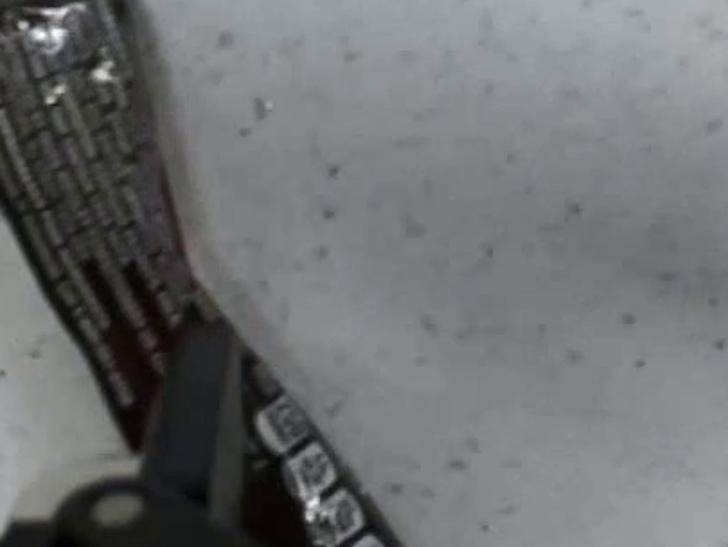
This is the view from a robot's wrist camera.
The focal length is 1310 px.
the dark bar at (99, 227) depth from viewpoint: 18.8 centimeters
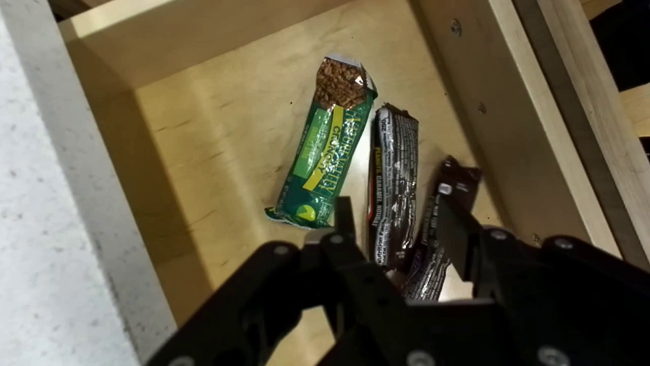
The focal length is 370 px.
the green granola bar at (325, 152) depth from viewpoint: 27.2 centimeters
